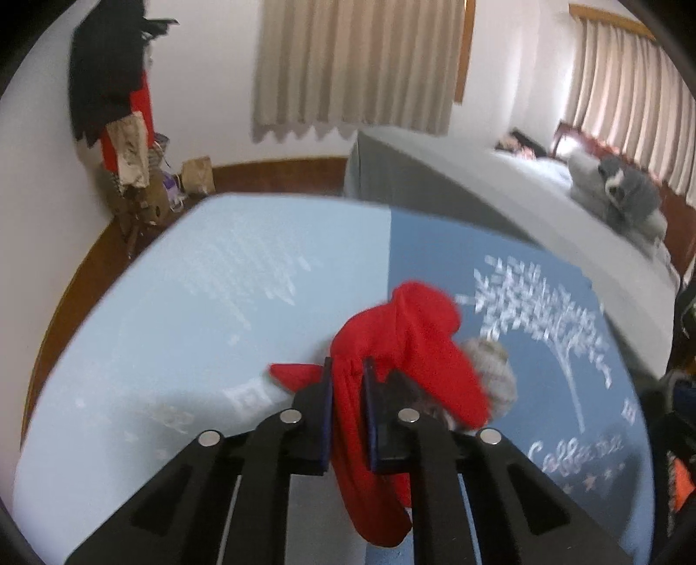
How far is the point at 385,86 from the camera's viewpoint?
1.469 meters

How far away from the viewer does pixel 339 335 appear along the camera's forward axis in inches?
5.29

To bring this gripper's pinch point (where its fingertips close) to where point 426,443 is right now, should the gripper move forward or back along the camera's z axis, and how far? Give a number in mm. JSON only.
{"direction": "back", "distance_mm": 67}

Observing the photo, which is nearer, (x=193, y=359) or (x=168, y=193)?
(x=193, y=359)

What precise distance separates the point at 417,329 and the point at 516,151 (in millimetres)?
2804

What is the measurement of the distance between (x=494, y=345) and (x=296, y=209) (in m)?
0.273

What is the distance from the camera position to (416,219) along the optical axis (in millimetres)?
327

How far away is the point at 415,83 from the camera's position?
1484mm

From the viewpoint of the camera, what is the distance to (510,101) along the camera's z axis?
1795mm

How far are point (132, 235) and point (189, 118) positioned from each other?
37.60 inches

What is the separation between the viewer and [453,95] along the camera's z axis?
1.598m

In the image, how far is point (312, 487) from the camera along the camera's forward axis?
4.39 inches

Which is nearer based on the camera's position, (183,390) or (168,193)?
(183,390)

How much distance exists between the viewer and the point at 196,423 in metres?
0.127

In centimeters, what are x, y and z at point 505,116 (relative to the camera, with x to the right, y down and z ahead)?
(163.6, -185.5, 191.9)

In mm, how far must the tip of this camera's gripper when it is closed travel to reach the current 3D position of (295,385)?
31

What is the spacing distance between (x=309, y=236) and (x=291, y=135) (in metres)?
1.767

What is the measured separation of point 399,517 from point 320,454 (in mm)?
41

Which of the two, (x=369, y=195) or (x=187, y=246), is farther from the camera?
(x=369, y=195)

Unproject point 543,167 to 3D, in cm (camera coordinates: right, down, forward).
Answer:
(163.5, -107.8, 158.2)

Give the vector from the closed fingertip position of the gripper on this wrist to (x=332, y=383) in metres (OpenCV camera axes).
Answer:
(-0.006, 0.000, -0.030)

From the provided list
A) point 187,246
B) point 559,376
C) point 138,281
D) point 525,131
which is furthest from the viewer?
point 525,131

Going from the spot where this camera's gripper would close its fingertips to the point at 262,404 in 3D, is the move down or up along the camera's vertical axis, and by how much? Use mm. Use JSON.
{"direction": "down", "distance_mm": 30}

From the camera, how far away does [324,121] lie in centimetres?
156.4

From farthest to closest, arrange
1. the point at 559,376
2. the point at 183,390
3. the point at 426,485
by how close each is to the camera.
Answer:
the point at 559,376
the point at 183,390
the point at 426,485

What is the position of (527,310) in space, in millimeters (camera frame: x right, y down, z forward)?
(183, 15, 226)

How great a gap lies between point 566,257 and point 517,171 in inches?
37.52
